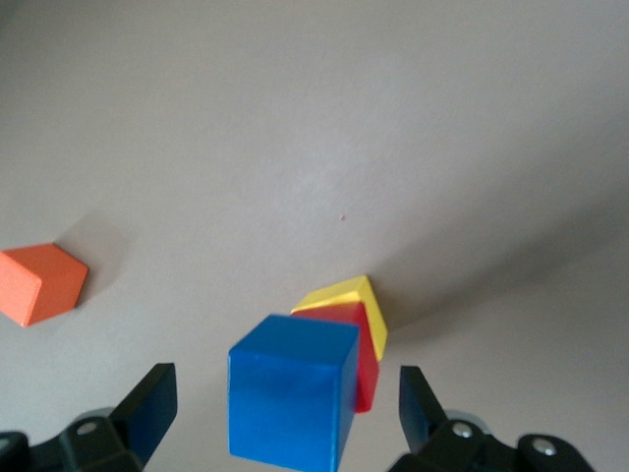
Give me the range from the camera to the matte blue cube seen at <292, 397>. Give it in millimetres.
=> 149 millimetres
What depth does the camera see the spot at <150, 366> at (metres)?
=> 0.356 metres
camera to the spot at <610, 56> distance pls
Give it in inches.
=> 9.2 inches
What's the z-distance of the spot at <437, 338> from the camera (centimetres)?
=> 28.4 centimetres
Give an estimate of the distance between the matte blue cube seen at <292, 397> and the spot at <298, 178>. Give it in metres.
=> 0.182 metres
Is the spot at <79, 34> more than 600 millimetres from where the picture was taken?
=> no
